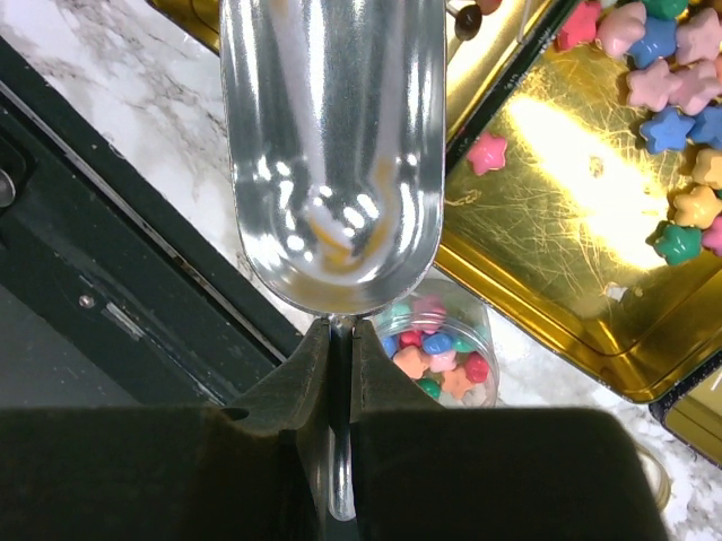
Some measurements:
The range from the camera to the spot at pixel [330, 46] is 109 mm.
Seen from the camera, the spot at pixel [468, 26] lies at a depth of 223 mm.
The spot at pixel [377, 137] has a depth from the camera of 117 mm.
The depth at the spot at pixel [198, 192] is 300 mm.
